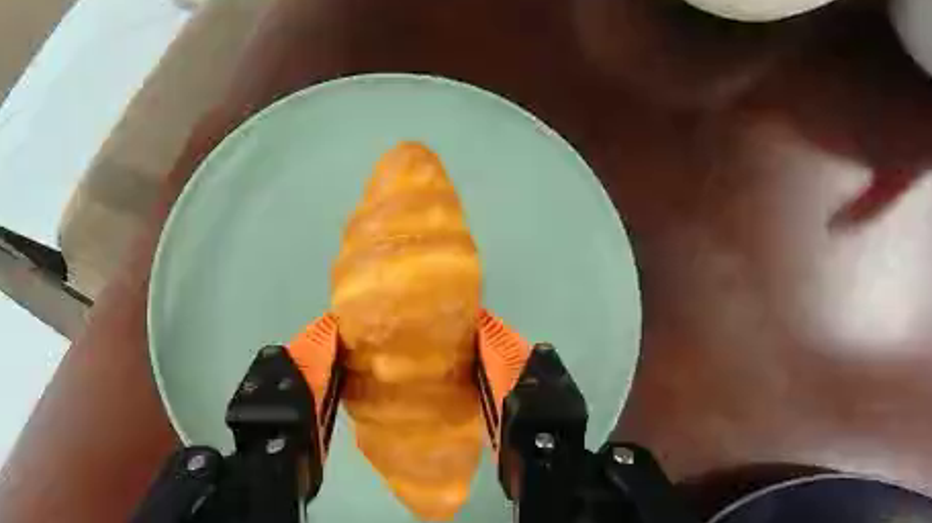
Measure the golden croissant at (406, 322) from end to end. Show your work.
True span ≈ 13.7 cm
Edge pixels: (404, 143), (409, 507)
Apparent span = √((409 - 404)² + (507 - 143)²) = 364 px
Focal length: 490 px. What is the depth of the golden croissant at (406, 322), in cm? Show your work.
Depth = focal length × true span / apparent span = 490 × 13.7 / 364 = 18.4 cm
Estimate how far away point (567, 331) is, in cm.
26.4
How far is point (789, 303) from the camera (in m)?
0.283
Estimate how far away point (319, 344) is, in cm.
17.0
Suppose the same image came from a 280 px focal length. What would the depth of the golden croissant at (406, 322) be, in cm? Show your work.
Depth = focal length × true span / apparent span = 280 × 13.7 / 364 = 10.5 cm
